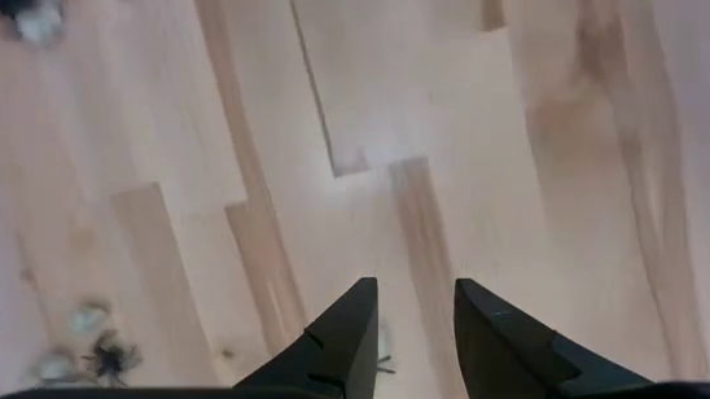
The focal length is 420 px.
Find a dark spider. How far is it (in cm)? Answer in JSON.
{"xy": [112, 358], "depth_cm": 22.3}
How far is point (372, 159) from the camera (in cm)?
19.0
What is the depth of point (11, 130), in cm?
21.3
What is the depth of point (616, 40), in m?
0.17
